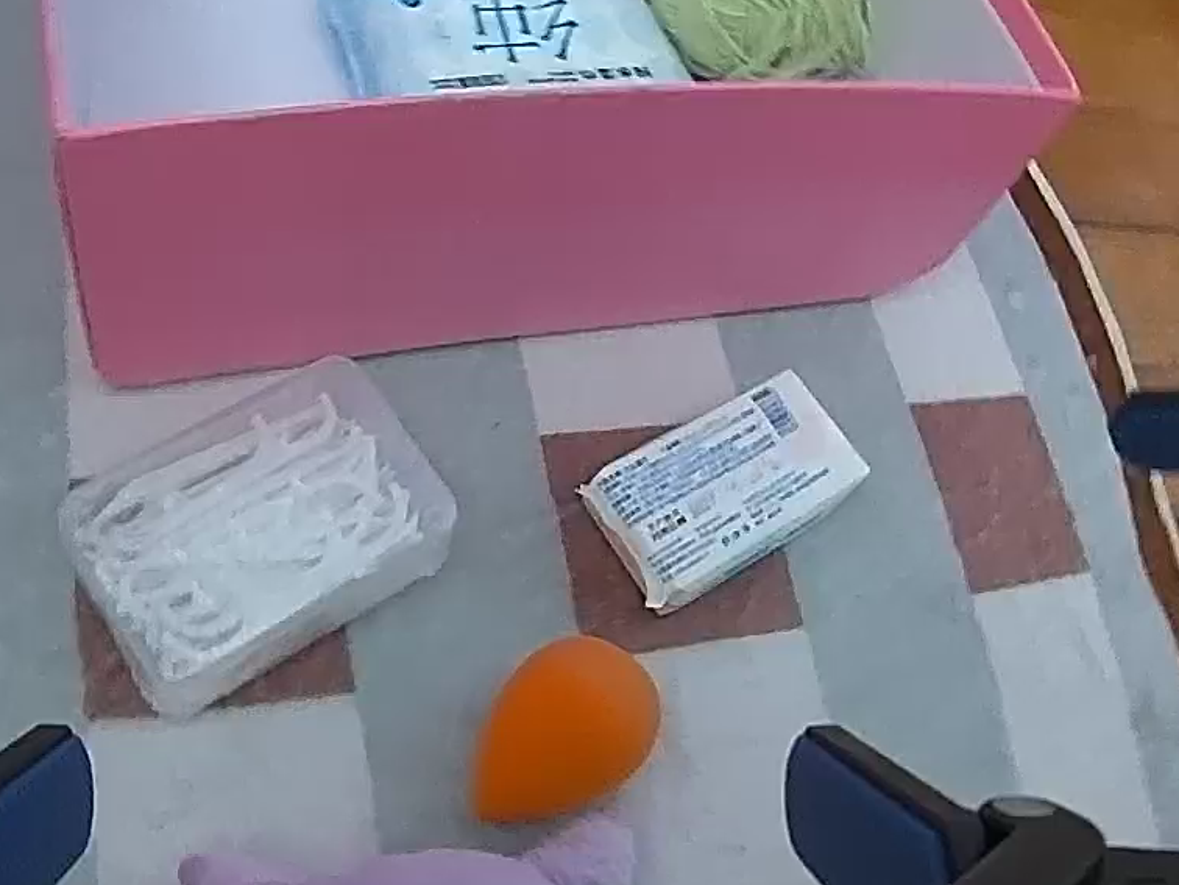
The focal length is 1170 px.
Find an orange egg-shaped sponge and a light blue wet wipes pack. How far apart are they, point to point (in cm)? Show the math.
Orange egg-shaped sponge: pixel (568, 734), depth: about 27.2 cm
Light blue wet wipes pack: pixel (507, 22), depth: about 38.3 cm
Offset in the image plane: about 21.8 cm
Depth offset = 38.3 - 27.2 = 11.1 cm
Distance = sqrt(offset in the image plane^2 + depth offset^2) = sqrt(21.8^2 + 11.1^2) = 24.5 cm
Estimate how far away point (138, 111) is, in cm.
36.5
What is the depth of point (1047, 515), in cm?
35.9
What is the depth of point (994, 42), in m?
0.32
